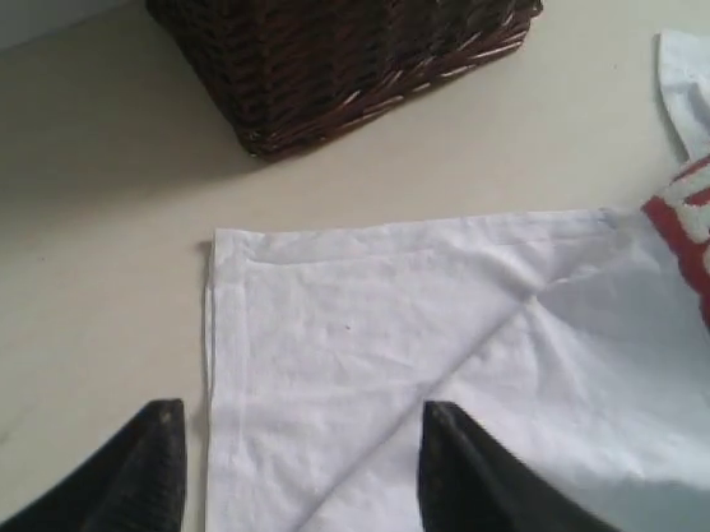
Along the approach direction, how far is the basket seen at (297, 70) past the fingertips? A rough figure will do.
Roughly 34 centimeters ahead of the tips.
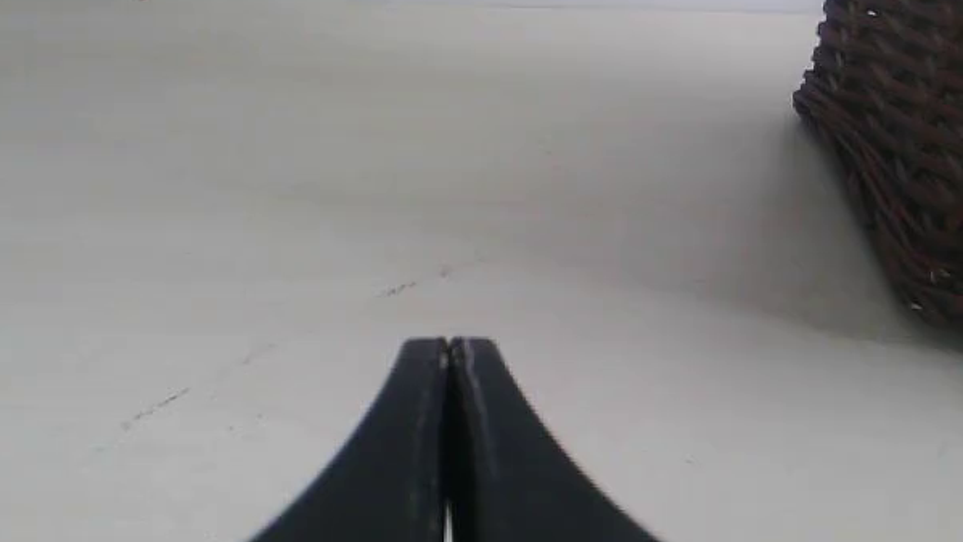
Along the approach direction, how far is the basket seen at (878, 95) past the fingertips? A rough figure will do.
Roughly 32 centimeters ahead of the tips.
